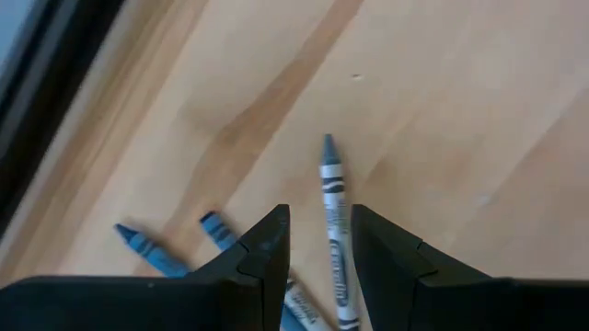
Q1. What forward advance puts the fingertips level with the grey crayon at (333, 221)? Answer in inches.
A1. 0.5 in

